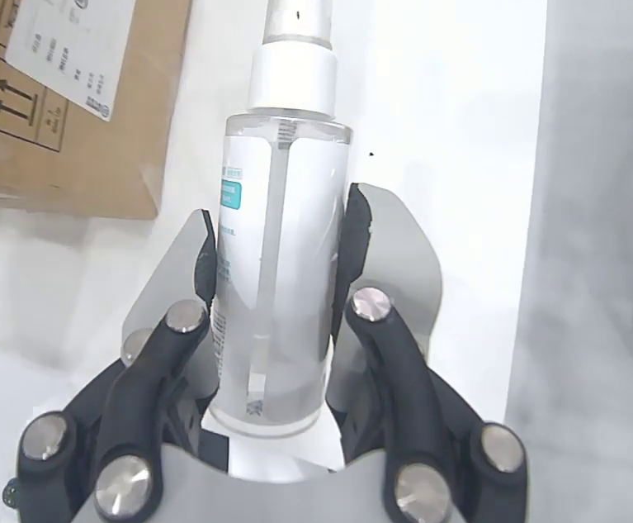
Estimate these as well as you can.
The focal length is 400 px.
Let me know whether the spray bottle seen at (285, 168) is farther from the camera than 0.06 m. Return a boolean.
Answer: True
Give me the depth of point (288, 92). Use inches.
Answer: 4.0
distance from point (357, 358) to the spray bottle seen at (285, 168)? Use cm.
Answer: 5.0
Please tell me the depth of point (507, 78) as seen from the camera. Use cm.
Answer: 25.6
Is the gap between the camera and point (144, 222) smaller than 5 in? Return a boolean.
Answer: False
